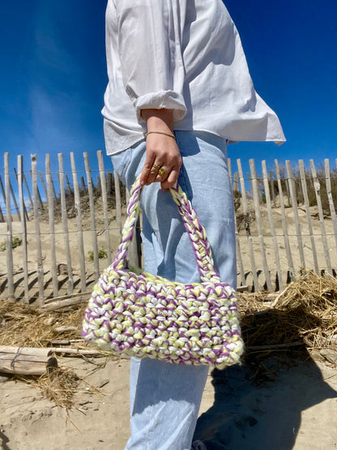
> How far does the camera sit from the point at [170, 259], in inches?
40 inches.
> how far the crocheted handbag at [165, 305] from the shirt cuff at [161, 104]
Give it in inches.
16 inches.
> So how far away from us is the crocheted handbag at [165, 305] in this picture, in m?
0.92 metres.
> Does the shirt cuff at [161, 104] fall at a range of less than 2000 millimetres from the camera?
Yes.
